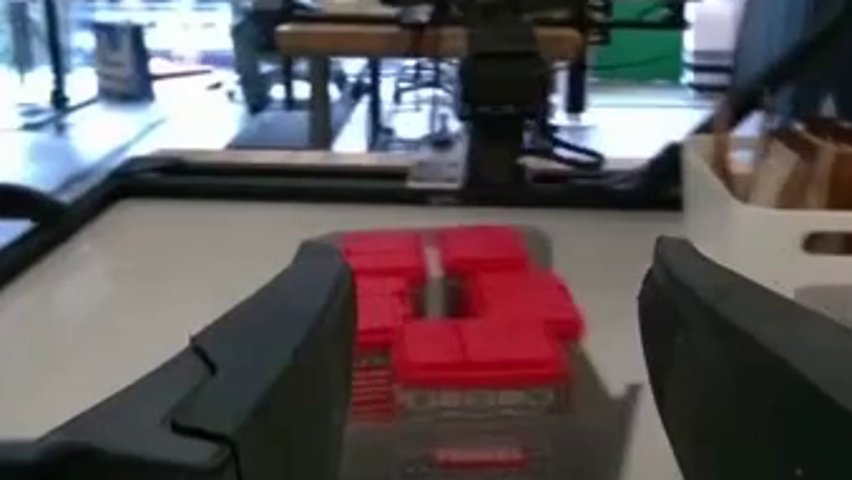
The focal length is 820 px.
The fingertips would draw even with the red boxes at <463, 340> after a forward move of 18 centimetres.
In the gripper's camera frame, the direction toward the red boxes at <463, 340> is down.
